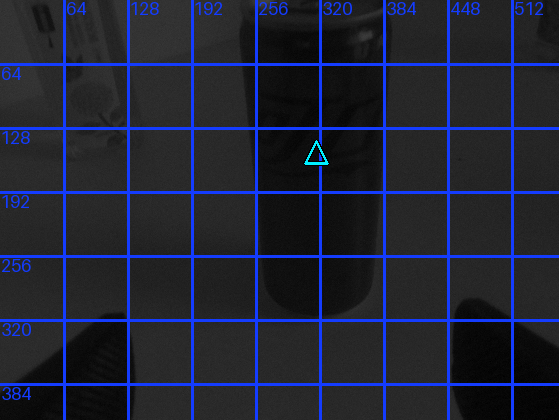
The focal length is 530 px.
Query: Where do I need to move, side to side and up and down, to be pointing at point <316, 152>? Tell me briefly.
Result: 10 mm to the right and 18 mm up should do it.
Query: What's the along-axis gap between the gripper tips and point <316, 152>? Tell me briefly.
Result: 95 mm from the fingertips.
